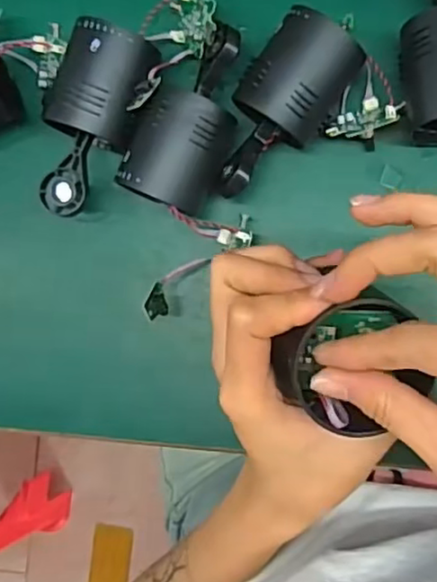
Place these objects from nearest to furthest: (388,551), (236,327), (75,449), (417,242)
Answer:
(417,242)
(236,327)
(388,551)
(75,449)

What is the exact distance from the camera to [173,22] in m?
0.421

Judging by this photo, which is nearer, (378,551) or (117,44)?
(378,551)

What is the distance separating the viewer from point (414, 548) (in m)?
0.321

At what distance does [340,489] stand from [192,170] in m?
0.199

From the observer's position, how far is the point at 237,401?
0.811ft

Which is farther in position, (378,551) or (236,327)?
(378,551)

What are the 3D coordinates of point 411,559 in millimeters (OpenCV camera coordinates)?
(95, 132, 311)

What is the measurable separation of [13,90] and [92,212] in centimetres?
10.1

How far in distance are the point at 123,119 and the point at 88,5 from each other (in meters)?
0.117

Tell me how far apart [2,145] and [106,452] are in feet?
2.803

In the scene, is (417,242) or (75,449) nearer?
(417,242)

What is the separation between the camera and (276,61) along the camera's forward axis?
35.9 centimetres

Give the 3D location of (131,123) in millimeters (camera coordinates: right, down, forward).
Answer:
(-52, -102, 390)

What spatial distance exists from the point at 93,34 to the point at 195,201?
0.113 m

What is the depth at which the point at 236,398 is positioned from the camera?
0.811ft

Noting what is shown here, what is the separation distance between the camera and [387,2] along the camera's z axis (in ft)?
1.317

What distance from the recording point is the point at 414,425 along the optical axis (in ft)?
0.714

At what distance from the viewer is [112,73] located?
375 mm

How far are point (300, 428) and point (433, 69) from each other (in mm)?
221

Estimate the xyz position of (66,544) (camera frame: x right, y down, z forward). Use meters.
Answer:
(-0.274, 0.465, 1.214)

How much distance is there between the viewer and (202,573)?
0.336 meters

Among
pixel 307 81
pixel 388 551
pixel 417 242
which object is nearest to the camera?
pixel 417 242
